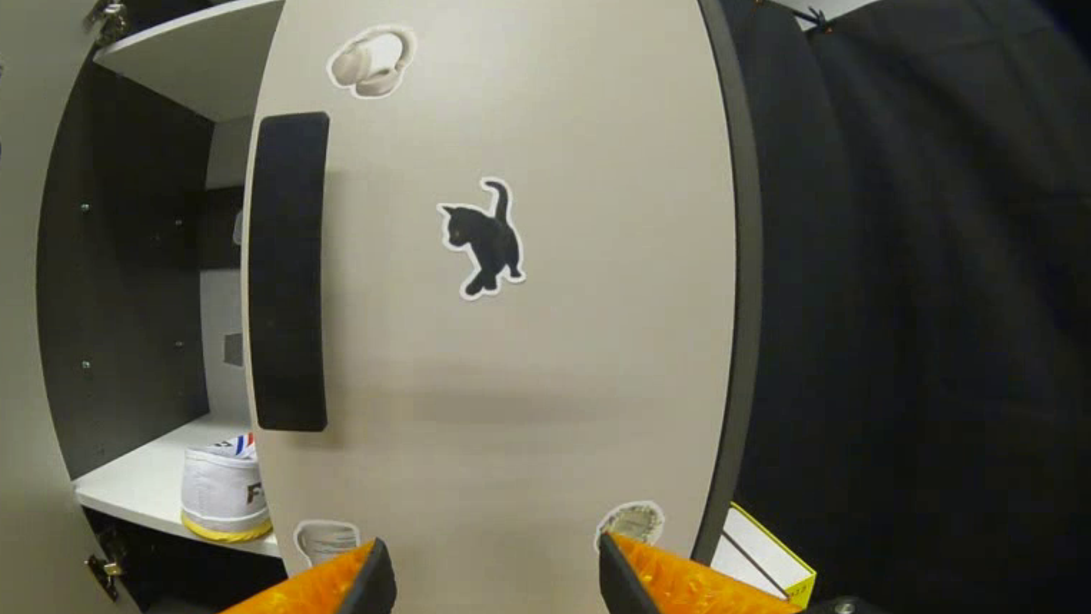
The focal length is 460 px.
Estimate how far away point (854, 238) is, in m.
0.675
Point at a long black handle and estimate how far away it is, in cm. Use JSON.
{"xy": [286, 274], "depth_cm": 15.8}
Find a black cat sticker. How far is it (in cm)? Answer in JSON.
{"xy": [482, 236], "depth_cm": 19.9}
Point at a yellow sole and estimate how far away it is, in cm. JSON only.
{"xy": [229, 537], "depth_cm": 23.7}
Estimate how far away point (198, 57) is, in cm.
30.2
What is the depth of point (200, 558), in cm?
45.4
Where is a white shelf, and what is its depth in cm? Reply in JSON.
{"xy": [155, 488], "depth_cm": 30.0}
